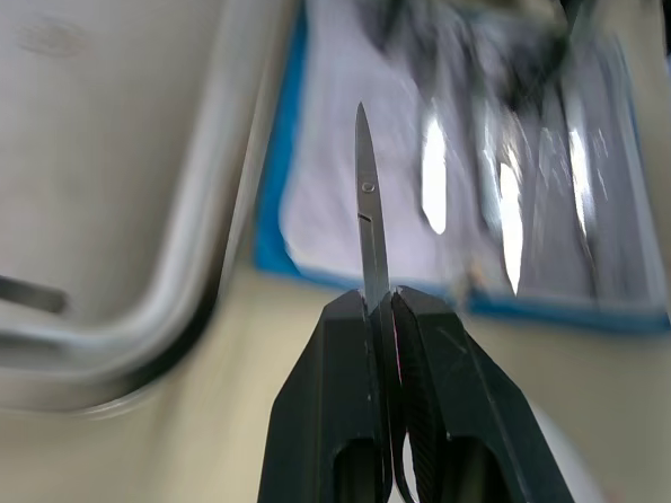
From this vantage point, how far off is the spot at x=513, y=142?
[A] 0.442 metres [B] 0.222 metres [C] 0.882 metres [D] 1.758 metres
[B] 0.222 metres
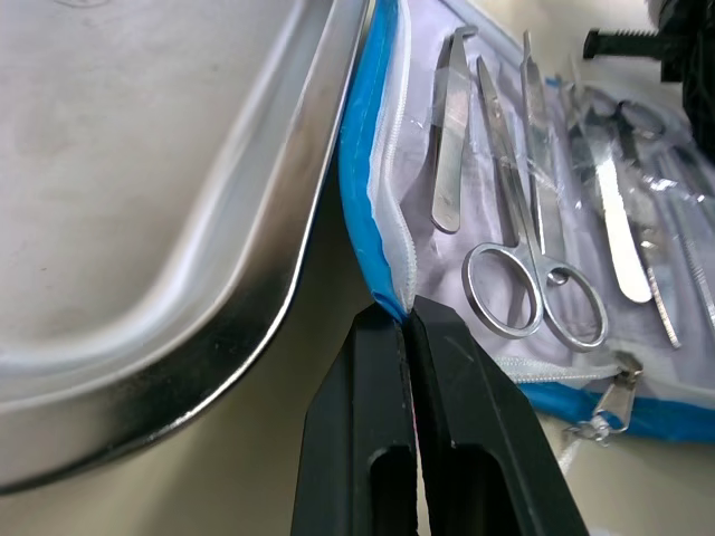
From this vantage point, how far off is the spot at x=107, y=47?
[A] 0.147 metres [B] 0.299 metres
[A] 0.147 metres
